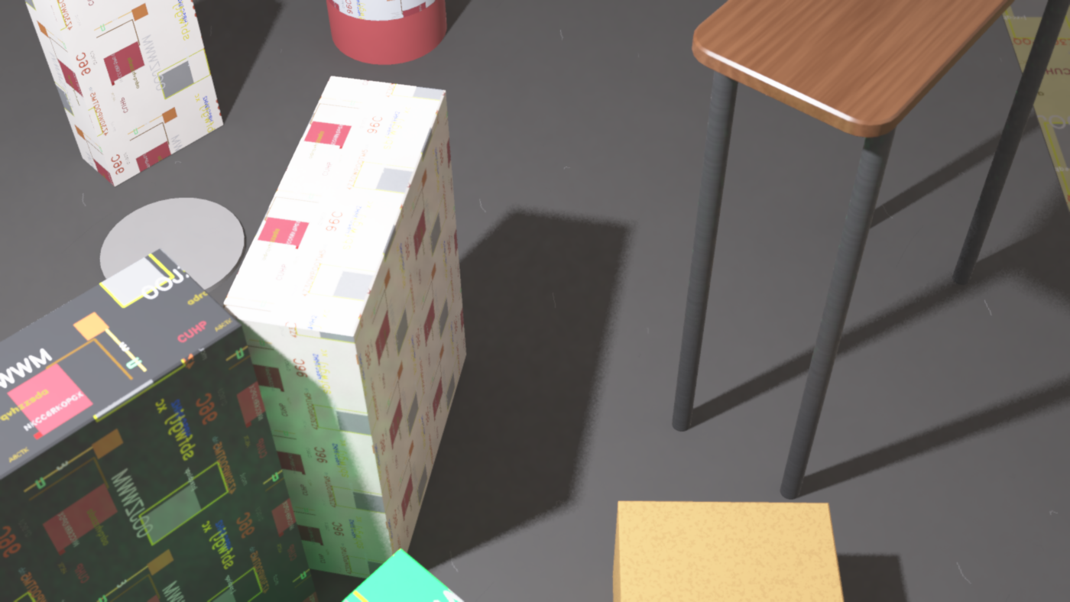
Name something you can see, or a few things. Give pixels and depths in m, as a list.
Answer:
- box (358, 318): 0.530 m

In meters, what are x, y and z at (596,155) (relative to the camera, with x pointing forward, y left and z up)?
(0.895, -0.042, 0.100)

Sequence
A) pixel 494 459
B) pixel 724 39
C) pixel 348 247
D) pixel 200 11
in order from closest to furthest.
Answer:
pixel 724 39
pixel 348 247
pixel 494 459
pixel 200 11

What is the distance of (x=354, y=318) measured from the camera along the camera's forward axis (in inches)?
20.86

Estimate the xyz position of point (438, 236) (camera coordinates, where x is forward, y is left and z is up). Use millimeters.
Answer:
(656, 49, 33)

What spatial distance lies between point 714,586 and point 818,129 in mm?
421

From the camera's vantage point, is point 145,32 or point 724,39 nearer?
point 724,39

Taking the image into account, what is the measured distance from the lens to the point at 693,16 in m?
1.00

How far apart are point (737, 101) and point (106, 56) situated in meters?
0.43

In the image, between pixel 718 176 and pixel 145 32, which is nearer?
pixel 718 176

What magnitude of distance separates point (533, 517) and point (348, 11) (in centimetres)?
42.1

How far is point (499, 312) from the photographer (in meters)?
0.80

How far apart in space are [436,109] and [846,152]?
1.256 ft

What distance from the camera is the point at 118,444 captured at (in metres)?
0.49

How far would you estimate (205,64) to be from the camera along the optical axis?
2.876ft

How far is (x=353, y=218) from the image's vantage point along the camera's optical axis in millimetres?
568

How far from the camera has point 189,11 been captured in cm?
84.3

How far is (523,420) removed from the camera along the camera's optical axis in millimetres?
747
